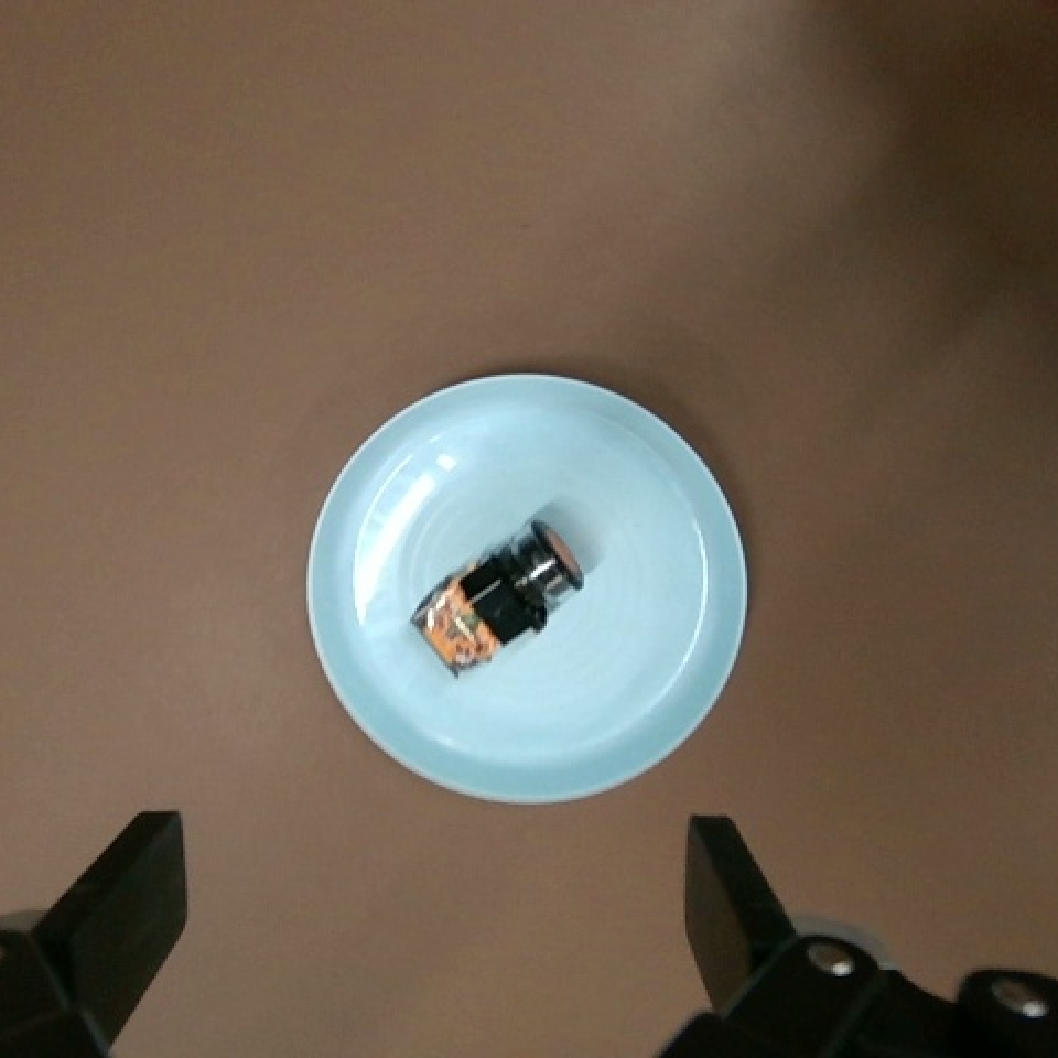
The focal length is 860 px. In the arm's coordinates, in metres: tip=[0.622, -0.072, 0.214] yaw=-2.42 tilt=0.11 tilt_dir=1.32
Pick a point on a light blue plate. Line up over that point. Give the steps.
Light blue plate: pixel (583, 704)
Going straight down, the gripper lands at: (505, 622)
Gap right in the picture ≈ 0.033 m
Gap up in the picture ≈ -0.045 m
Picture right, in the arm's axes = (cos(yaw), sin(yaw)) = (cos(-2.42), sin(-2.42)) = (-0.751, -0.661)
Picture up, in the arm's axes = (-sin(yaw), cos(yaw)) = (0.661, -0.751)
Move = gap right × picture right + gap up × picture up = 0.033 × (-0.751, -0.661) + (-0.045) × (0.661, -0.751) = (-0.055, 0.012) m
Goal = tip + move = (0.622, -0.072) + (-0.055, 0.012) = (0.567, -0.060) m
Length of the move = √((-0.055)² + 0.012²) = 0.056 m
Lined up before the move (within 0.02 m)? 0.056 ≥ 0.02, so no
